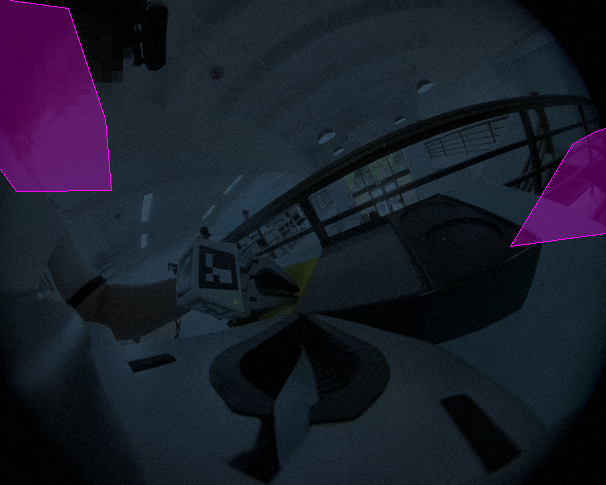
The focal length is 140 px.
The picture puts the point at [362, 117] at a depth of 410.8 centimetres.
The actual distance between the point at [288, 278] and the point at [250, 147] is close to 377.4 centimetres.
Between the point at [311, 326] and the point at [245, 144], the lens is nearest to the point at [311, 326].
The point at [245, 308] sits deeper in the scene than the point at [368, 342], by 12.7 centimetres.
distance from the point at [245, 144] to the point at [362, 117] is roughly 445.5 centimetres
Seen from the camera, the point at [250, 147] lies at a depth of 293.3 centimetres.
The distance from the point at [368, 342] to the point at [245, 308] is 17.8 centimetres.
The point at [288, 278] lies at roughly 26.8 centimetres from the camera.
